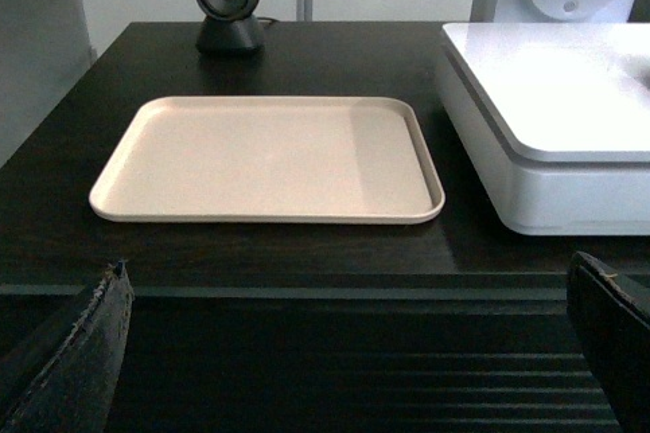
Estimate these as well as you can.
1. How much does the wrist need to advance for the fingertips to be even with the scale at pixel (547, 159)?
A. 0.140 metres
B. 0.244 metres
B. 0.244 metres
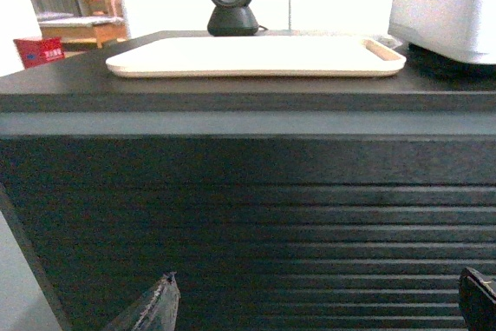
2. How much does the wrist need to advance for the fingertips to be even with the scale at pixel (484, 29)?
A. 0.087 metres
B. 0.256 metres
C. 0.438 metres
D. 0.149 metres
B. 0.256 metres
